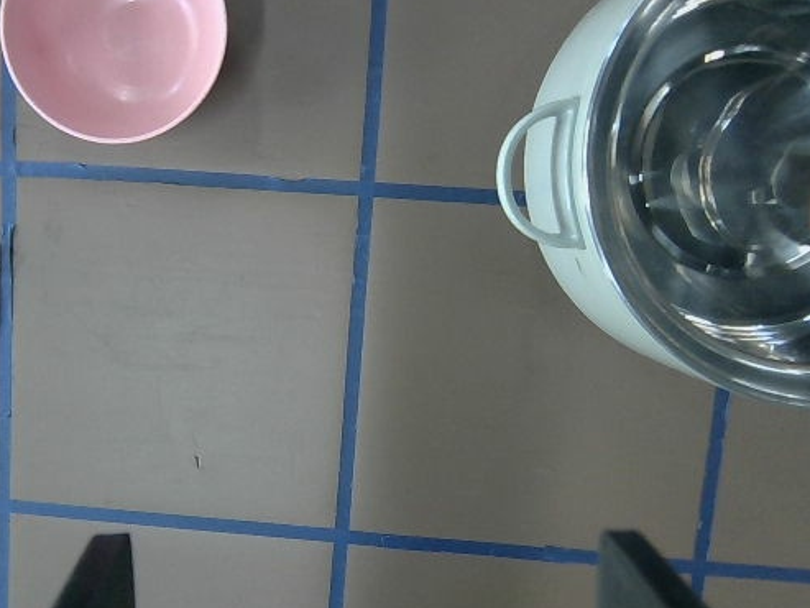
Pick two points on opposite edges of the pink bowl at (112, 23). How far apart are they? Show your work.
Real size ≈ 13.4 cm
Edges: (0, 24), (225, 24)
Size in pixels = 225 − 0 = 225 px
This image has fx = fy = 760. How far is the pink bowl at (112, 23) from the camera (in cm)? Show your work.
Distance = focal length × real size / size in pixels = 760 × 13.4 / 225 = 45.3 cm
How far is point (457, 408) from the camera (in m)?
0.508
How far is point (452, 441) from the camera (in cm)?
51.1
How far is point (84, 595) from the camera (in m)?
0.121
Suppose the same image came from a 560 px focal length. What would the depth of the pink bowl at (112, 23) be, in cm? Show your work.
Distance = focal length × real size / size in pixels = 560 × 13.4 / 225 = 33.4 cm
